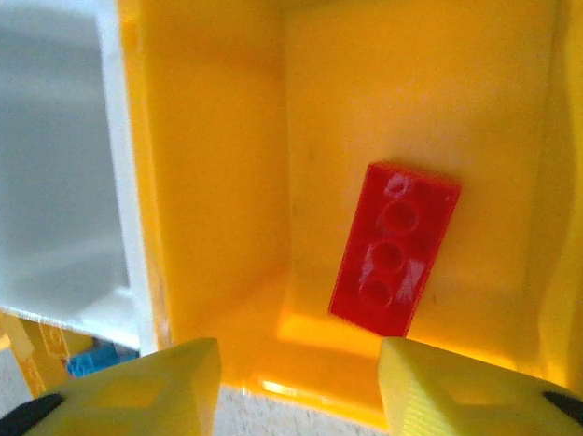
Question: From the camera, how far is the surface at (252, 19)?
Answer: 136 millimeters

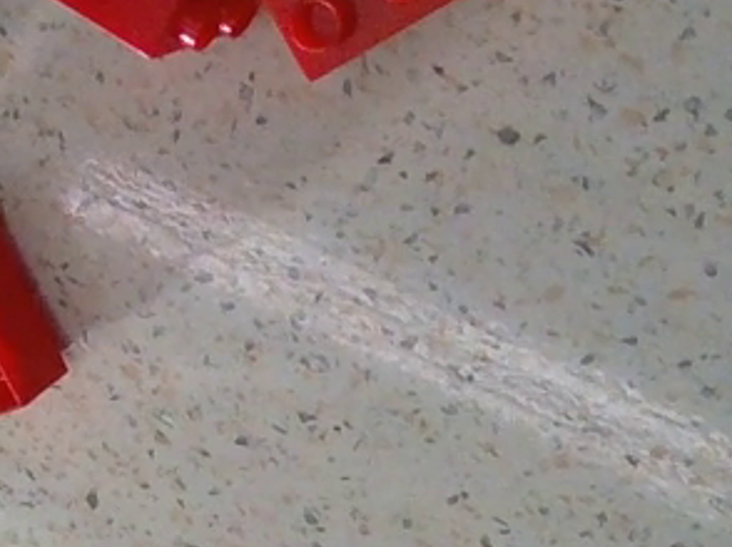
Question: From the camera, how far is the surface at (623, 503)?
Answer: 201 millimeters

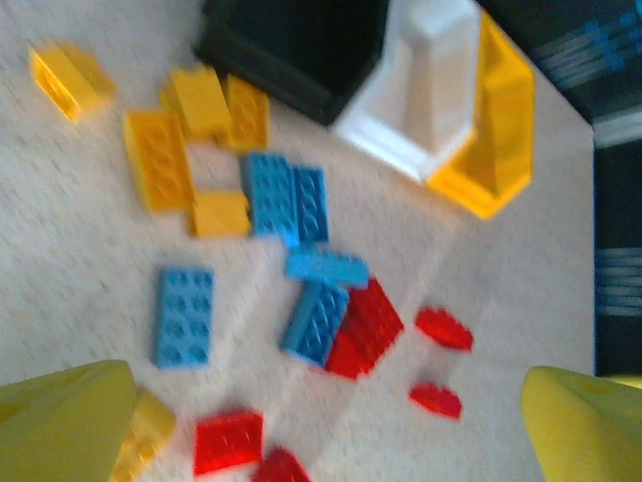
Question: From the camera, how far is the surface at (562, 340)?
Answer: 620 millimeters

